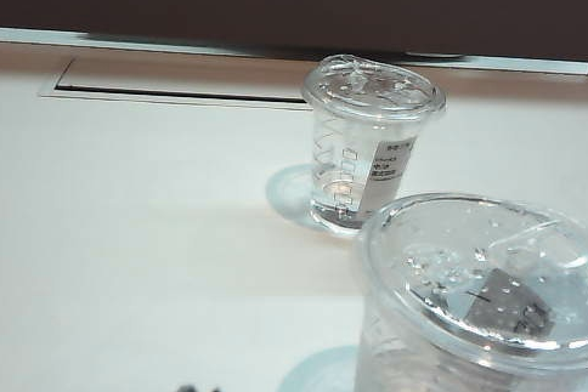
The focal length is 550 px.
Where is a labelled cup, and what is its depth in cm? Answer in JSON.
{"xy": [367, 147], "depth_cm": 36.9}
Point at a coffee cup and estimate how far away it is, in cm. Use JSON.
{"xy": [488, 347], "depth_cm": 16.8}
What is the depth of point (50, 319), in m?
0.325
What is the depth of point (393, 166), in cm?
38.3
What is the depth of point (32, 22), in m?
0.675
